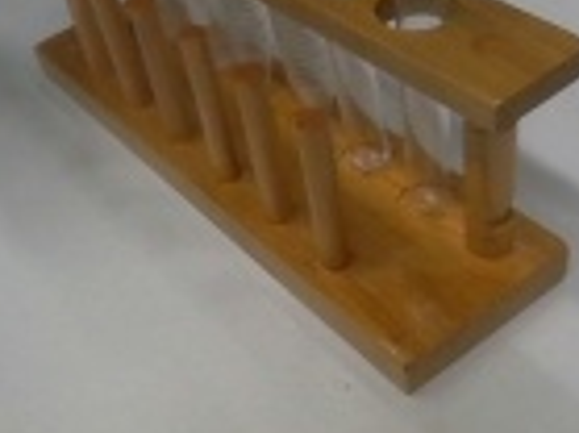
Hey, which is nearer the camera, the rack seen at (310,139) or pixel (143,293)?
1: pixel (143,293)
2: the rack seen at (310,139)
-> 2
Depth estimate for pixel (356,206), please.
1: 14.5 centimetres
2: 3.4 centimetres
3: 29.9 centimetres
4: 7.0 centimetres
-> 3
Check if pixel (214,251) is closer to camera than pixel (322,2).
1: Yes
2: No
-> 2
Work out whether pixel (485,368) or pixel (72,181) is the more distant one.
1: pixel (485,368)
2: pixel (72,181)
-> 2
